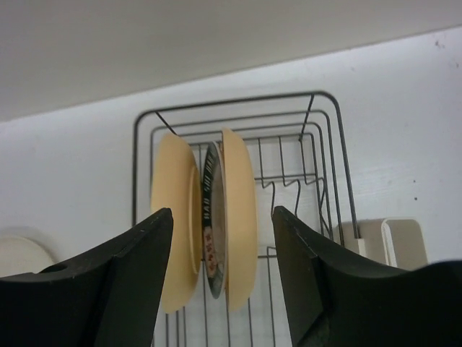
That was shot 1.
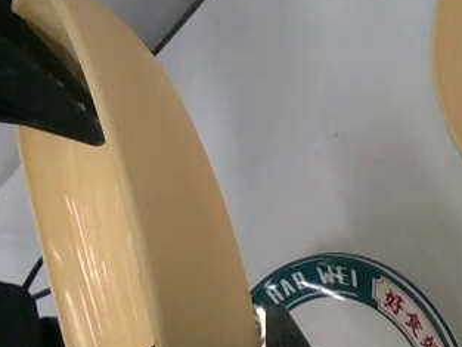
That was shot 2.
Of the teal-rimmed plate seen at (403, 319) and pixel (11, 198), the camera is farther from pixel (11, 198).
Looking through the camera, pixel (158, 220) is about 10cm away.
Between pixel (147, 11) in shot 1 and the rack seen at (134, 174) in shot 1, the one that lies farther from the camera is the rack seen at (134, 174) in shot 1.
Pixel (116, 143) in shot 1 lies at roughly 47cm from the camera.
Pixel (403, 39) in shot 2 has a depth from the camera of 36cm.
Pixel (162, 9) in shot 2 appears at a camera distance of 64cm.
